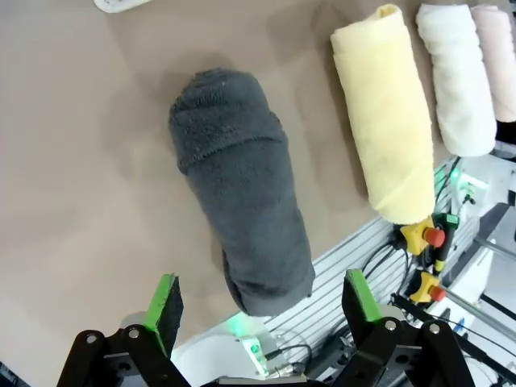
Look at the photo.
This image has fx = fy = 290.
open gripper how much for the dark grey towel? Answer in a sentence. -> The dark grey towel is roughly 2.7 inches across.
distance camera the dark grey towel
Answer in a sentence. -> The camera is separated from the dark grey towel by 7.5 inches.
